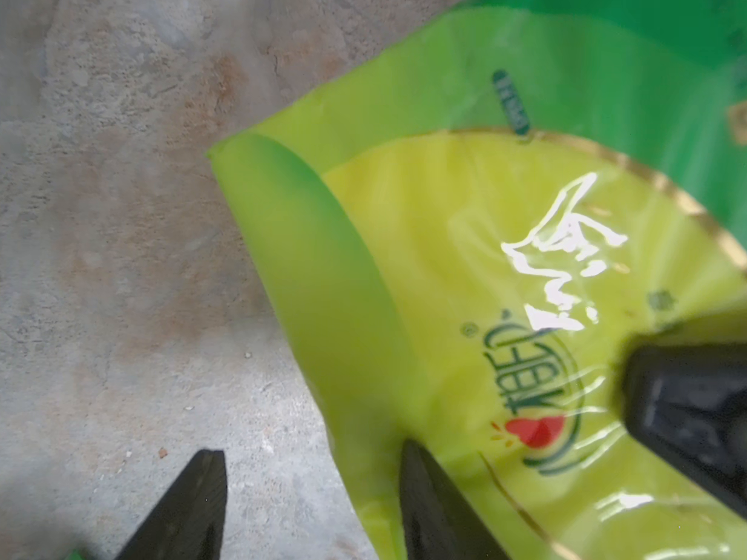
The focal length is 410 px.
Report the horizontal and vertical correction that brings the gripper in line with the pack at column 473, row 262. (in cm)

3.3 cm to the right / 4.4 cm up.

What's the approach-axis offset to the pack at column 473, row 262 from the fingertips in cm?

1.0 cm.

